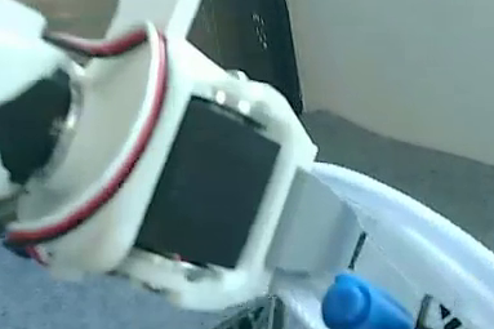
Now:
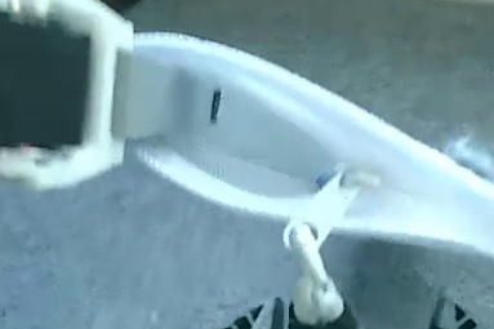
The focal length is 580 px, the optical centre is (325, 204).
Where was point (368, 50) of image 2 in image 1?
[493, 225]
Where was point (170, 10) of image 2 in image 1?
hidden
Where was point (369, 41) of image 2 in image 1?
out of view
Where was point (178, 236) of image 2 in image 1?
out of view
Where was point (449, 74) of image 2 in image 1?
out of view
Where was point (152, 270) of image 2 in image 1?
out of view
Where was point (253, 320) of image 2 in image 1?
on the gripper
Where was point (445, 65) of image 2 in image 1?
out of view
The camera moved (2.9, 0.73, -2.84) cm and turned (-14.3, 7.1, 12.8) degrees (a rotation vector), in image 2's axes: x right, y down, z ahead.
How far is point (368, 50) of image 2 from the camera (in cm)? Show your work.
Match in image 1: (493, 225)
Lens distortion: small
Corrected for the turn = (493, 225) rotated by (14.3, -7.1, -12.8) degrees = (406, 50)
Parallax in x = 406 - 368 = 38 px
Pixels from centre = 406 - 325 = 81 px
Depth = (focal length · move right - pixels from centre · move ahead) / parallax = (580 · 2.9 - 81 · (-2.84)) / 38 = (1682 - (-230.04)) / 38 = 1912.04 / 38 = 50.3 cm
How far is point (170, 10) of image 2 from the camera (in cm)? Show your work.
Match in image 1: hidden, so can't triangulate
Depth by eye ≈ 69.0 cm
